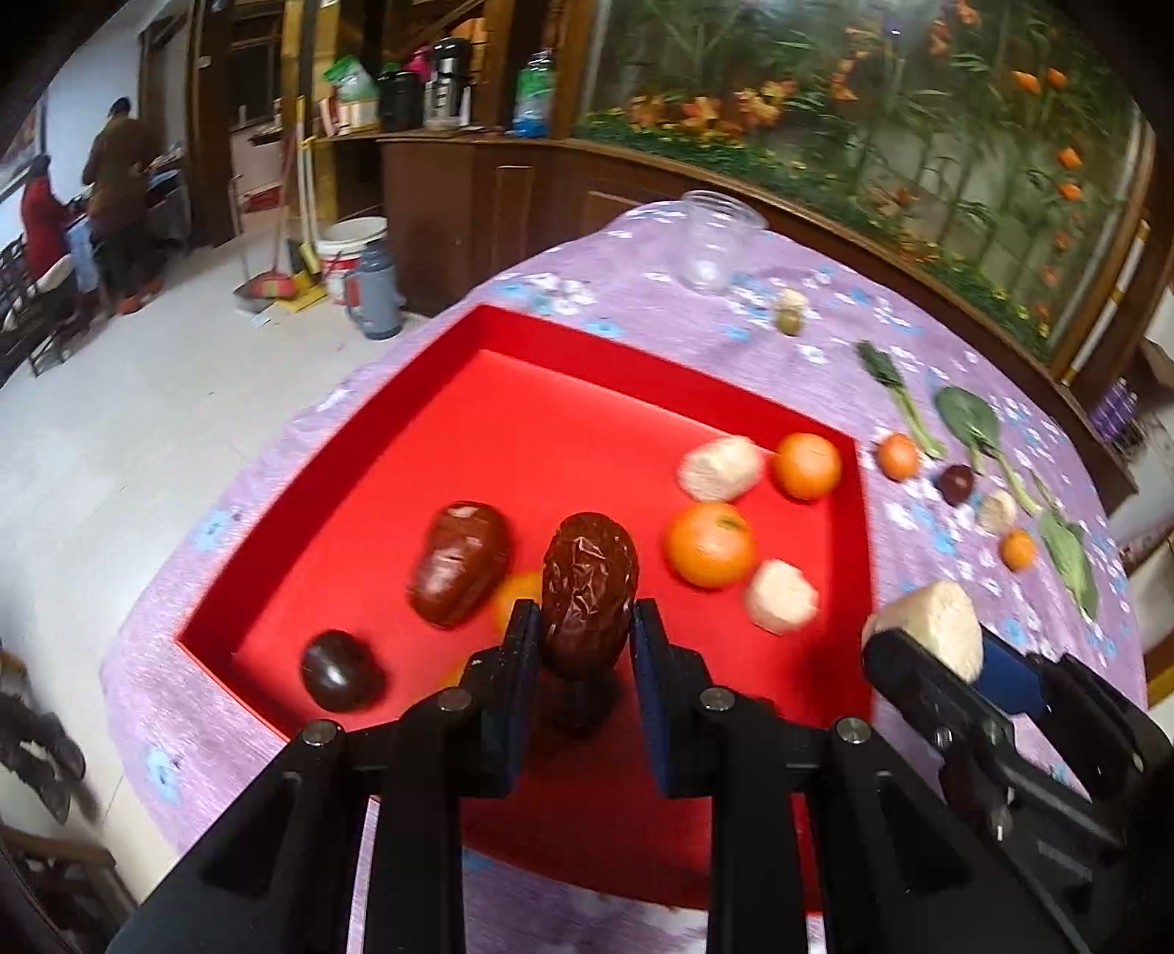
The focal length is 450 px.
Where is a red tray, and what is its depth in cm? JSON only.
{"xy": [558, 351], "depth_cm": 25.3}
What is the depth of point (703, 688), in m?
0.083
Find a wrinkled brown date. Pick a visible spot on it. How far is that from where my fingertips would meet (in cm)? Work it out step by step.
Where the fingertips would meet: at (585, 612), depth ≈ 13.1 cm
Wrinkled brown date: at (588, 591), depth ≈ 11.0 cm
Forward = object depth − fingertip depth = 11.0 − 13.1 = -2.1 cm
Right of the fingertips ≈ 0.1 cm
Down from the fingertips ≈ -1.1 cm
Straight-line distance = √(forward² + right² + down²) = √((-2.1)² + 0.1² + (-1.1)²) = 2.4 cm
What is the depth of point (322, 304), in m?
1.597
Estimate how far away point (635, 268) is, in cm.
38.7
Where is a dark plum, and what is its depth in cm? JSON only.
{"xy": [341, 671], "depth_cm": 12.1}
